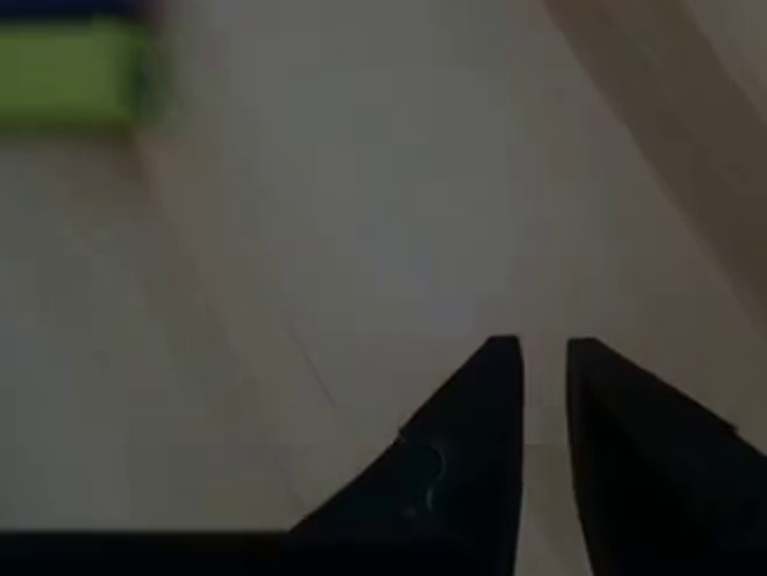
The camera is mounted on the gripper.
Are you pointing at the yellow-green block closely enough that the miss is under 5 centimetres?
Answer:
No
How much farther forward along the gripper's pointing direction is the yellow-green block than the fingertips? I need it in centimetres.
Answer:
9.8 centimetres
